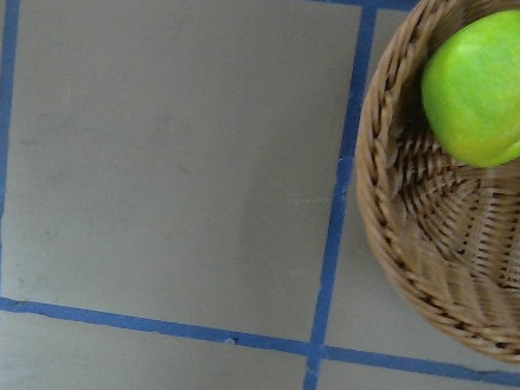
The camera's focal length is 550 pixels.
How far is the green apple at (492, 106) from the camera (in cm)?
28.8
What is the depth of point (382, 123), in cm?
30.0
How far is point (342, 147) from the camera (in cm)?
36.9
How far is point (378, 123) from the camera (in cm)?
30.2
